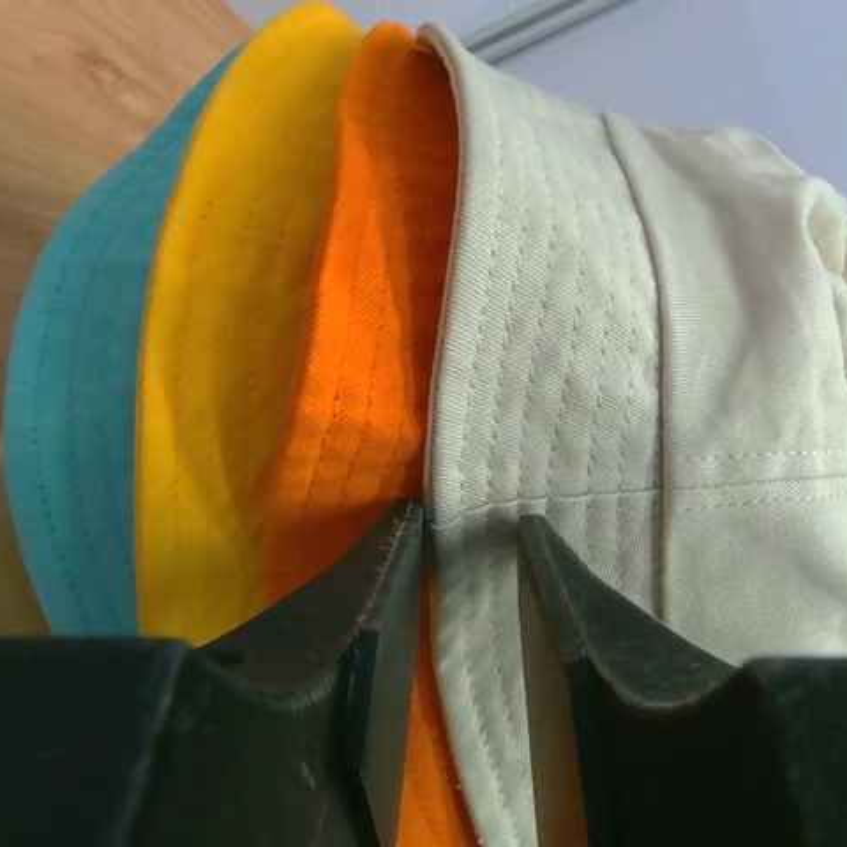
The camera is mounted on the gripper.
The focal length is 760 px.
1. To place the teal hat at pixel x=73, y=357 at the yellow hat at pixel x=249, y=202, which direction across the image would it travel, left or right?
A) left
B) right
B
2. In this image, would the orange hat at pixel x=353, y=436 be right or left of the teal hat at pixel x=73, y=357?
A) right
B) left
A
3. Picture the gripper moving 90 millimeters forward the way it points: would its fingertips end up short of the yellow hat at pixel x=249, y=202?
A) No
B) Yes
A
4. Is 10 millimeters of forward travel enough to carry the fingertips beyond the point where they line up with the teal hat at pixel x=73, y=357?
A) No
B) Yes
A
